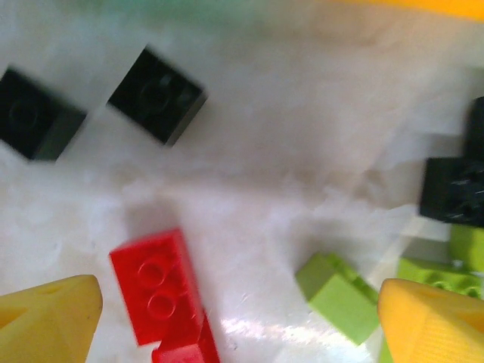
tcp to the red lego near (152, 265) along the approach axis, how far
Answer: 38 millimeters
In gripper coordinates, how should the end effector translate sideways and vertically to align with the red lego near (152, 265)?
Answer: 40 millimeters to the left, 23 millimeters down
